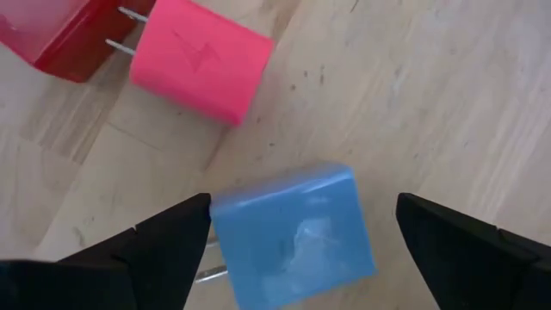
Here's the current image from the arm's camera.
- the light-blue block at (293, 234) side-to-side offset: Left by 0.2 in.
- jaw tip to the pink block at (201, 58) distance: 2.5 in.
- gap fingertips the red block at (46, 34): 4.0 in.
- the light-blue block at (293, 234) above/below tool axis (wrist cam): Down by 0.2 in.
